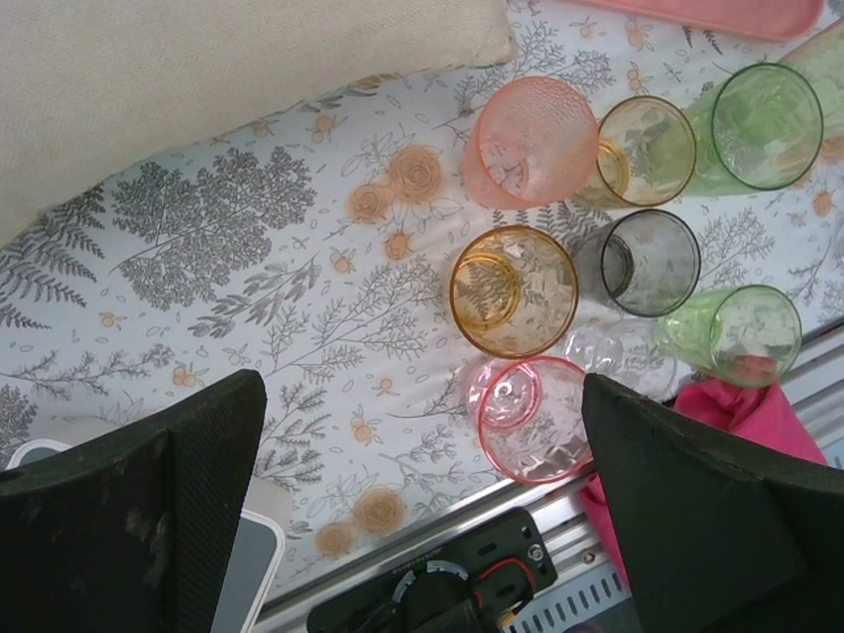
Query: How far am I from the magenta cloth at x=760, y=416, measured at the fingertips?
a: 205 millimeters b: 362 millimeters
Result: b
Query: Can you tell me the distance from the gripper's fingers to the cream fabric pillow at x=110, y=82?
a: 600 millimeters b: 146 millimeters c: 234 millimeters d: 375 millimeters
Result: c
